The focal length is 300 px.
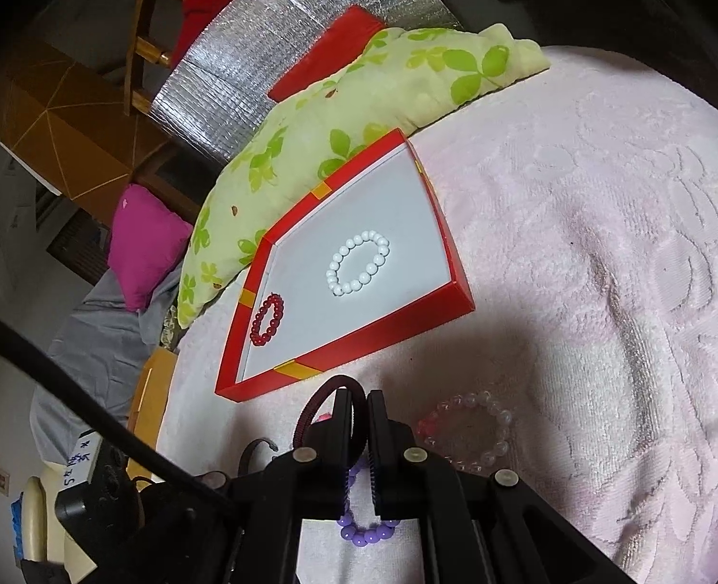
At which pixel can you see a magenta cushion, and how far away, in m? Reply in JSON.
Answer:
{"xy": [147, 251], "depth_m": 0.769}

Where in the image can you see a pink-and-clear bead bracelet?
(470,433)

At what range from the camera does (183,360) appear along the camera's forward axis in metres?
0.56

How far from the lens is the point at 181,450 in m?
0.35

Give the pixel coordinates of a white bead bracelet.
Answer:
(358, 262)

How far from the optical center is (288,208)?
1.447 feet

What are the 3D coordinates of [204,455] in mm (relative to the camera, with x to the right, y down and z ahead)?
(-201, 205, 297)

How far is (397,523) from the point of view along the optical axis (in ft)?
0.39

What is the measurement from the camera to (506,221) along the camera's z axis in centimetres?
18.8

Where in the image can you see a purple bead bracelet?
[368, 533]

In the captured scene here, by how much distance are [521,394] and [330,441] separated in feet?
0.32

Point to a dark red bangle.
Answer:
[317, 405]

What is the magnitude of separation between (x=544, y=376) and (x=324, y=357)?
0.474 ft

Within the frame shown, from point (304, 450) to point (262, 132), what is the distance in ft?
2.15

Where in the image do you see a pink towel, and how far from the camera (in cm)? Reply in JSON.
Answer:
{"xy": [589, 270], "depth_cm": 12.9}

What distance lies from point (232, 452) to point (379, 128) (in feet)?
1.42

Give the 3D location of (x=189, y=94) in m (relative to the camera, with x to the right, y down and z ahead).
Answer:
(-0.594, -0.727, 0.746)

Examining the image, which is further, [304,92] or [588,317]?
[304,92]

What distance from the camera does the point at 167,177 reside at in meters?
0.87

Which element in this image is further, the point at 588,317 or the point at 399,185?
the point at 399,185

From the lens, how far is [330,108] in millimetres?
356

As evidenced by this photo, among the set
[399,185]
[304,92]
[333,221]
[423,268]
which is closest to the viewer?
[423,268]

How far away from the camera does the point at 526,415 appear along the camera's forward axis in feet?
0.38
